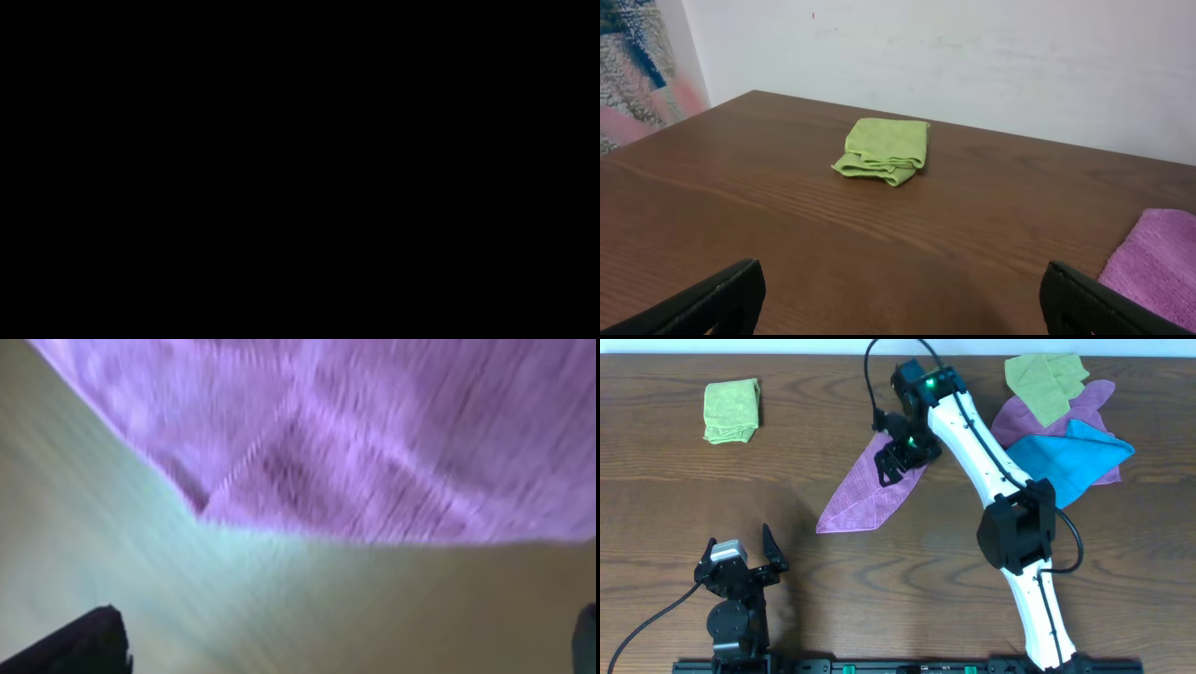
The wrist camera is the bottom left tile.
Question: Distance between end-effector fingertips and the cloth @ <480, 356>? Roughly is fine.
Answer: 10 cm

